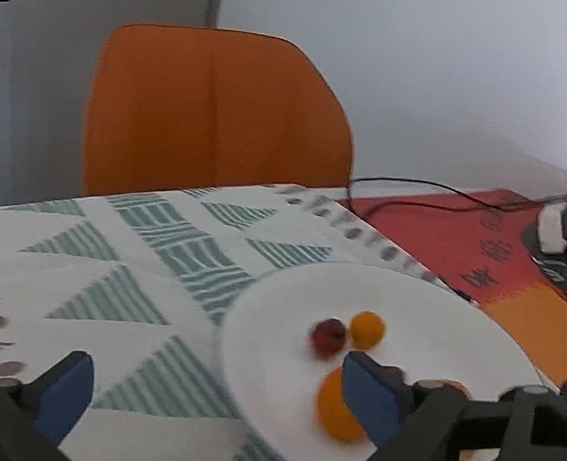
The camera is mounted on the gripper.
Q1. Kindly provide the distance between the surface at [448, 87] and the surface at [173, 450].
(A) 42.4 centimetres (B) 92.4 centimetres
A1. B

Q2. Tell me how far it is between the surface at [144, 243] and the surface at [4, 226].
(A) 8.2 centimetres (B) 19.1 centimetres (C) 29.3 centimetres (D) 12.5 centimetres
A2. D

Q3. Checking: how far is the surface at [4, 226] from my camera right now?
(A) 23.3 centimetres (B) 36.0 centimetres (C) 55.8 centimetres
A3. B

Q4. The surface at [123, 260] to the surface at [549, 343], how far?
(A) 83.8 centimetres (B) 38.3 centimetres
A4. B

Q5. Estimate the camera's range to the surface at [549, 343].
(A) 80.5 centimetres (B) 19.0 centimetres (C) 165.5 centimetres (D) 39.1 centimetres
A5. D

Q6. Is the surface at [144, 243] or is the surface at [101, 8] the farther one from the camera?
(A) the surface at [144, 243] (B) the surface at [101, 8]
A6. B

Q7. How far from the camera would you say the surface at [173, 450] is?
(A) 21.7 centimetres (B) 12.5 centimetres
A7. A

